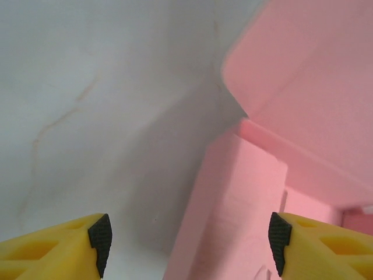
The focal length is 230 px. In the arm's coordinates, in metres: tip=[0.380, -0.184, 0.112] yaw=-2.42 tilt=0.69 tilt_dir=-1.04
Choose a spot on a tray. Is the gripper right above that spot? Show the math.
Tray: pixel (233, 204)
Where the gripper would land: (172, 209)
Error right in the picture ≈ 0.027 m
Error up in the picture ≈ 0.007 m
Picture right, in the arm's axes = (cos(yaw), sin(yaw)) = (cos(-2.42), sin(-2.42)) = (-0.751, -0.661)
Picture up, in the arm's axes = (-sin(yaw), cos(yaw)) = (0.661, -0.751)
Move = error right × picture right + error up × picture up = 0.027 × (-0.751, -0.661) + 0.007 × (0.661, -0.751) = (-0.016, -0.023) m
Target = tip + move = (0.380, -0.184) + (-0.016, -0.023) = (0.364, -0.207) m
Distance to move = √((-0.016)² + (-0.023)²) = 0.028 m
Lined up (within 0.02 m)? 0.028 ≥ 0.02, so no
